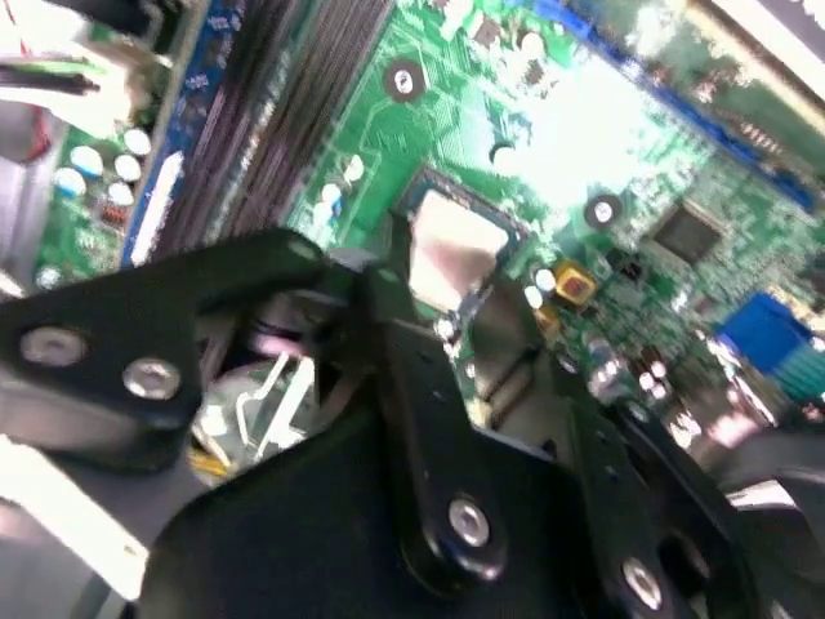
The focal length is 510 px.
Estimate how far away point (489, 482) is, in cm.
7.2
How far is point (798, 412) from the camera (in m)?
0.137
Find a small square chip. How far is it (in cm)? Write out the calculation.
Pixel: (686, 232)
Opposite edges: (672, 253), (701, 217)
Size in pixels = √((701 − 672)² + (253 − 217)²) = 46 px
True size ≈ 1.4 cm
Distance = focal length × true size / size in pixels = 510 × 1.4 / 46 = 15.5 cm
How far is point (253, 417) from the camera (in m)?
0.196
